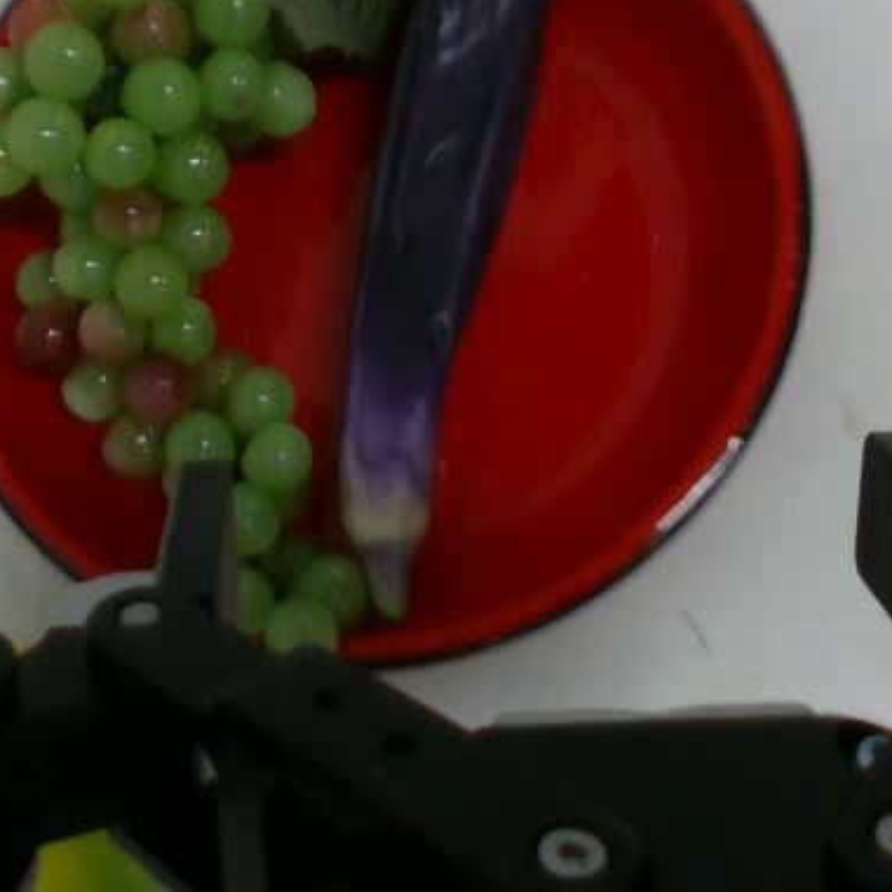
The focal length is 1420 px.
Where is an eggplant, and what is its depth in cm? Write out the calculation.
Location: (470, 41)
Endpoints: (366, 245), (485, 269)
Size in pixels = √((485 - 366)² + (269 - 245)²) = 121 px
Actual size ≈ 3.4 cm
Depth = focal length × actual size / size in pixels = 1420 × 3.4 / 121 = 39.9 cm
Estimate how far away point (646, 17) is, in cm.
41.1
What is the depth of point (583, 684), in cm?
37.0
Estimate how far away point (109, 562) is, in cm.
37.2
